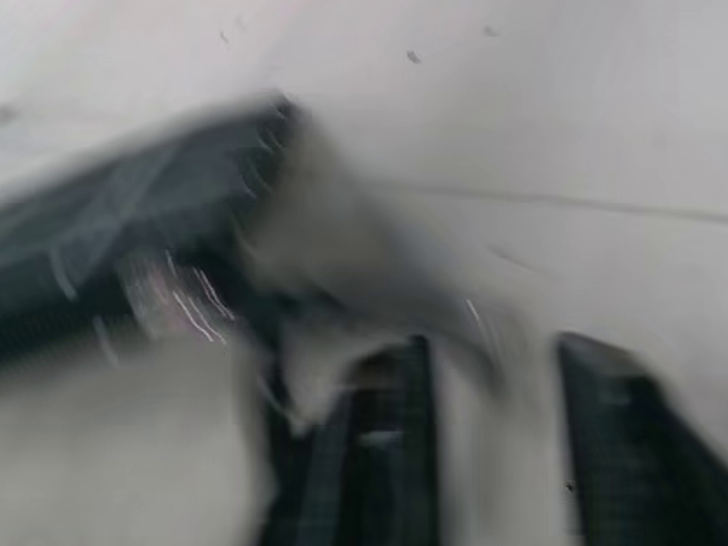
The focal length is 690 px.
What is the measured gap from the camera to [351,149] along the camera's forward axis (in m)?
0.216

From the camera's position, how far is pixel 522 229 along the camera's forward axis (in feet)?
0.568

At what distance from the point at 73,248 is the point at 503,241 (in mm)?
104

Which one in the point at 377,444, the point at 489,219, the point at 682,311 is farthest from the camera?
the point at 489,219

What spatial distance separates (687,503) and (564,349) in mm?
30

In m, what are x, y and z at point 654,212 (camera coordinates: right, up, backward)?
(0.070, 0.015, -0.159)

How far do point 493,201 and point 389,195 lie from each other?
3.2 centimetres

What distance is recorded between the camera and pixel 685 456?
69 millimetres

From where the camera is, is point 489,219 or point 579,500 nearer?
point 579,500

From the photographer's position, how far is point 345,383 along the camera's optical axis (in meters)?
0.086

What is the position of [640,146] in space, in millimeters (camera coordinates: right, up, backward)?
(72, 33, -173)

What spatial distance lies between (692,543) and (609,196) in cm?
12.0

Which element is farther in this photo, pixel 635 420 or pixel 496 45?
pixel 496 45

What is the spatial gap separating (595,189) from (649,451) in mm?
112

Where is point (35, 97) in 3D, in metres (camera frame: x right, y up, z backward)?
(-0.147, 0.078, -0.315)

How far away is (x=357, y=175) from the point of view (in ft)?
0.684

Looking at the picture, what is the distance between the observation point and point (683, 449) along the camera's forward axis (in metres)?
0.069

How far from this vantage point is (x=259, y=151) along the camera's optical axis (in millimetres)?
176

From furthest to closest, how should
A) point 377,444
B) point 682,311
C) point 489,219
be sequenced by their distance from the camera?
1. point 489,219
2. point 682,311
3. point 377,444

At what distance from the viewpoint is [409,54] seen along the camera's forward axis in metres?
0.231

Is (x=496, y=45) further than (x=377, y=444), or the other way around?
(x=496, y=45)

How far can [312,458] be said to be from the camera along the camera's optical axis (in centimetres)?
7.1

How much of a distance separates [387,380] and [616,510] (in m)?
0.030
